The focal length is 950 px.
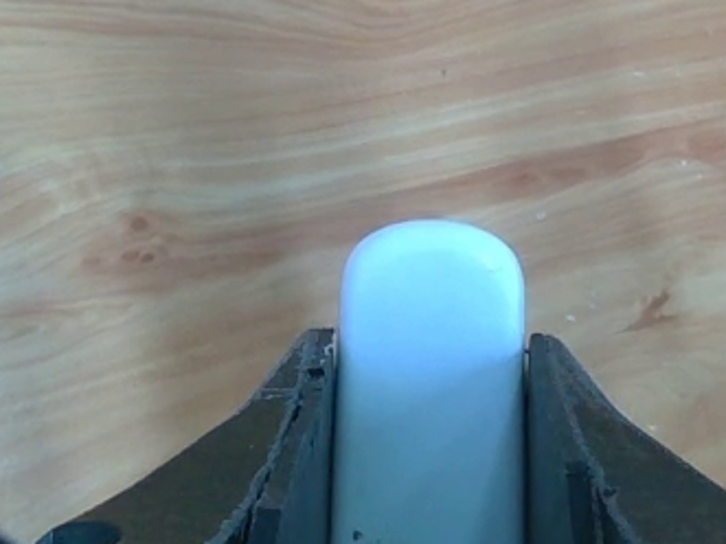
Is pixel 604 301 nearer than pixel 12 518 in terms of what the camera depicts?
No

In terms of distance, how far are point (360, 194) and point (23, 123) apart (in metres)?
0.11

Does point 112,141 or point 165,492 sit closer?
point 165,492

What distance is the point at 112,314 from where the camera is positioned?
1.025 feet

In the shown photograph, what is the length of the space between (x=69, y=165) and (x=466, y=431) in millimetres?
223

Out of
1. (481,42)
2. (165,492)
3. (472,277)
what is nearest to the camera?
(165,492)

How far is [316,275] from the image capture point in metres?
0.33

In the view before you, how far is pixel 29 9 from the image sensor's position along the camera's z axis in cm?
31.4

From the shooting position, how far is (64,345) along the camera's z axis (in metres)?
0.31

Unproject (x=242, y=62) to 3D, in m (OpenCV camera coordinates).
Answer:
(-0.041, -0.073, 0.331)

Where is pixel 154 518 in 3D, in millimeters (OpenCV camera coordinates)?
(-17, 20, 79)

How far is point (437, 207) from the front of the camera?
345 millimetres

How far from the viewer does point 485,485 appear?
0.409 ft

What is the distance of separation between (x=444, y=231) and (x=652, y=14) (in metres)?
0.29

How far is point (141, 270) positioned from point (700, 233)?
0.22m

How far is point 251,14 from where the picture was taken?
333 millimetres

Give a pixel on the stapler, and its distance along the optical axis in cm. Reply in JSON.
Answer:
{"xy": [433, 426], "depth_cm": 12.5}

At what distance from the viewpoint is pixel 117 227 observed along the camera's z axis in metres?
0.32
